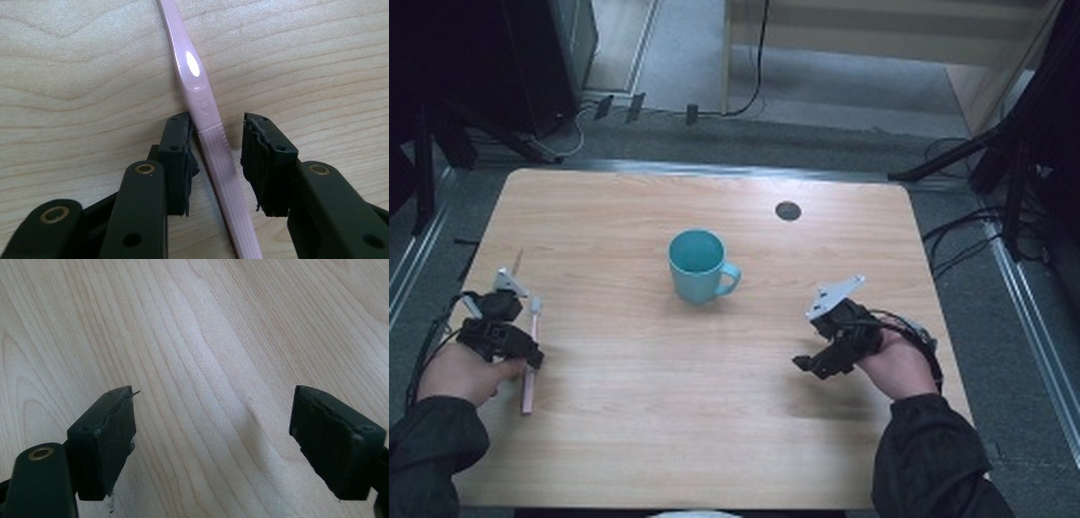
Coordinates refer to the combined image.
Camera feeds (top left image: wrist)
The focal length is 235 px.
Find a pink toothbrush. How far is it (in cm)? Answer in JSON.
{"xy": [210, 134], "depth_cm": 9.0}
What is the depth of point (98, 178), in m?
0.106
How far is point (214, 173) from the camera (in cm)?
9.3
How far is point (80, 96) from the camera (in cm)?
9.7
